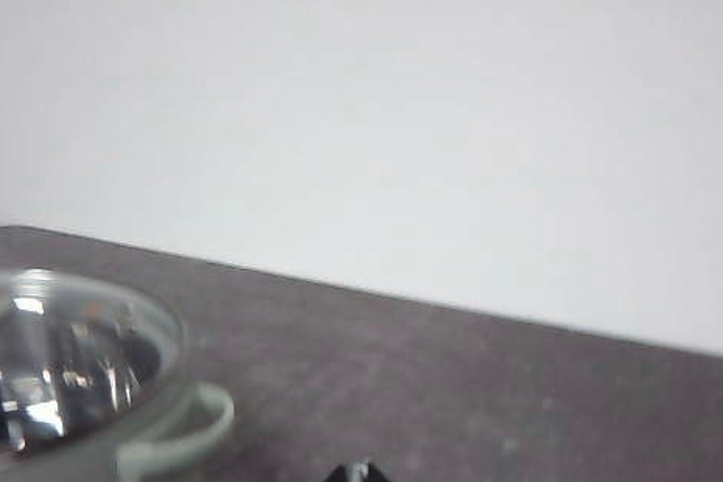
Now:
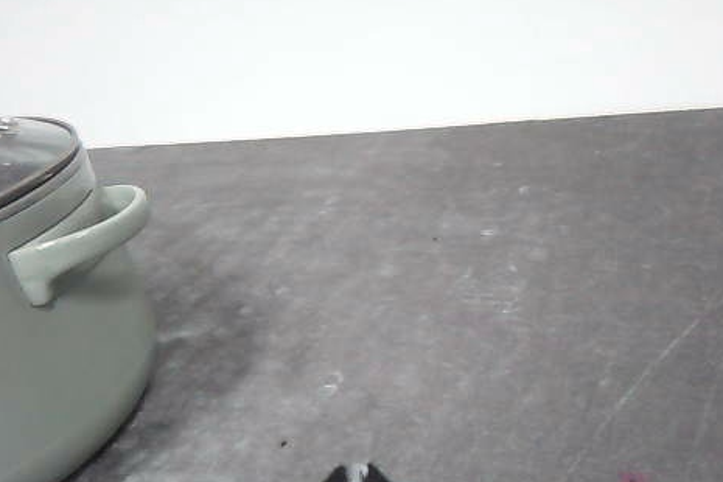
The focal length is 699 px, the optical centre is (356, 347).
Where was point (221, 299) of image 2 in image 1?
[261, 457]
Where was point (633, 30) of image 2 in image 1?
[670, 274]
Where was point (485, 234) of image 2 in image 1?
[508, 445]
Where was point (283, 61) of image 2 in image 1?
[355, 223]
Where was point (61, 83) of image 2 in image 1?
[153, 192]
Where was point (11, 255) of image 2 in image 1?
[119, 452]
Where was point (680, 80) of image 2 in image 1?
[705, 324]
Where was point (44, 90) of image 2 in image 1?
[135, 195]
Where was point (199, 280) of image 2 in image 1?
[244, 431]
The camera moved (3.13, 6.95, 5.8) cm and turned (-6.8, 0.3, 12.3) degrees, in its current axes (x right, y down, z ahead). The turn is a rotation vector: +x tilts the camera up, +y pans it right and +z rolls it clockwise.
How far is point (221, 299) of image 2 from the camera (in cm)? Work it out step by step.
Match in image 1: (261, 457)
Lens distortion: small
With the camera's turn undone = (261, 457) rotated by (6.8, -0.3, -12.3) degrees = (275, 392)
Parallax in y = 392 − 299 = 93 px
Pixels from centre = 392 − 347 = 45 px
Depth = (focal length × move down − pixels from centre × move ahead) / parallax = (699 × 6.95 − 45 × 5.8) / 93 = (4858.05 − 261) / 93 = 4597.05 / 93 = 49.4 cm
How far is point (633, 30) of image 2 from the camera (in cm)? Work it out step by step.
Match in image 1: (670, 274)
Lens distortion: small
With the camera's turn undone = (670, 274) rotated by (6.8, -0.3, -12.3) degrees = (641, 123)
Parallax in y = 123 − 30 = 93 px
Pixels from centre = 123 − 347 = -224 px
Depth = (focal length × move down − pixels from centre × move ahead) / parallax = (699 × 6.95 − (-224) × 5.8) / 93 = (4858.05 − (-1299.2)) / 93 = 6157.25 / 93 = 66.2 cm
